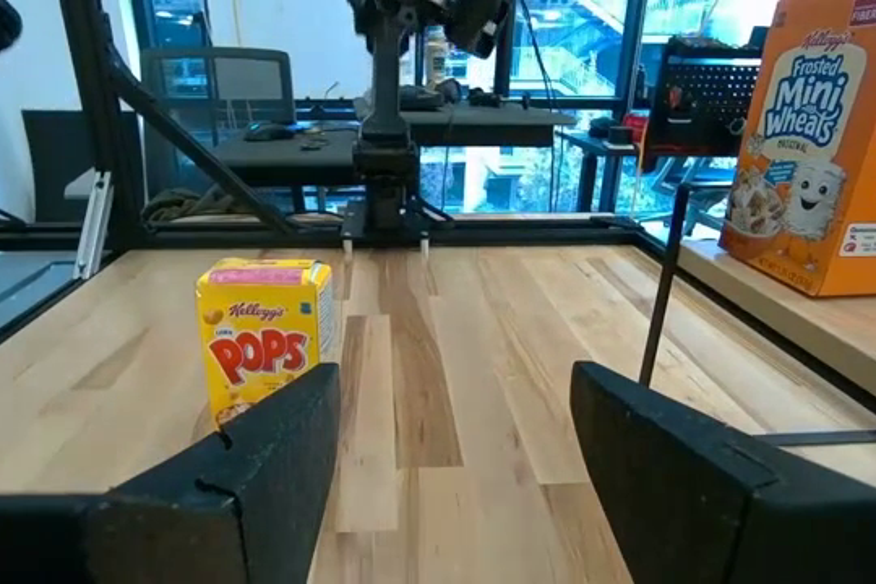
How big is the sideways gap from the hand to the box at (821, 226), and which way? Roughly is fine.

Looks like 0.16 m right.

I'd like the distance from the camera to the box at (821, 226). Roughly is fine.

Close to 0.22 m.

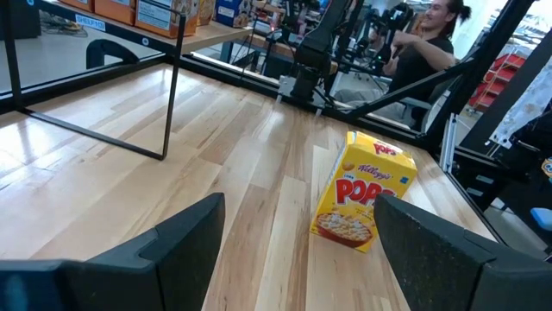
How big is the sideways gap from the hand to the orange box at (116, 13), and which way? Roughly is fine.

Looks like 0.19 m left.

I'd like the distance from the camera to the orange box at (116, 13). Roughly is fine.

Close to 0.30 m.

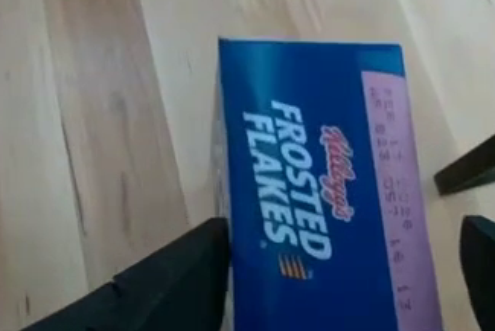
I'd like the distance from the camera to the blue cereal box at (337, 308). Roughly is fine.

Close to 0.09 m.

